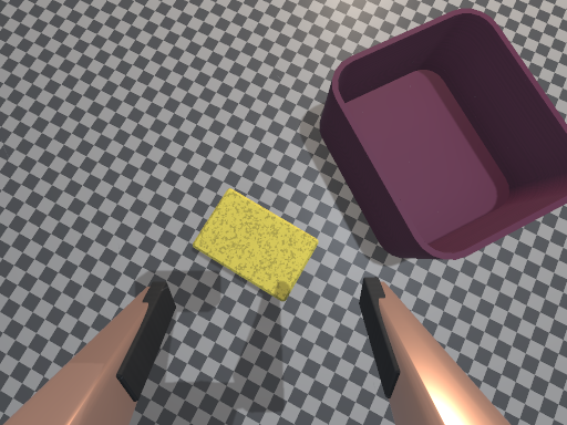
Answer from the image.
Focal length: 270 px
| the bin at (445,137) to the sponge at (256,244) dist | 21.1 cm |
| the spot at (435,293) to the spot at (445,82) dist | 20.8 cm |
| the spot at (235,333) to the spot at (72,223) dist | 18.2 cm |
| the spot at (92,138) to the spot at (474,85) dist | 36.3 cm |
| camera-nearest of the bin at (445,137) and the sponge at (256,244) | The sponge |
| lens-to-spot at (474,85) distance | 24.4 cm |
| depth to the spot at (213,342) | 23.5 cm |
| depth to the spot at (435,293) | 24.3 cm |
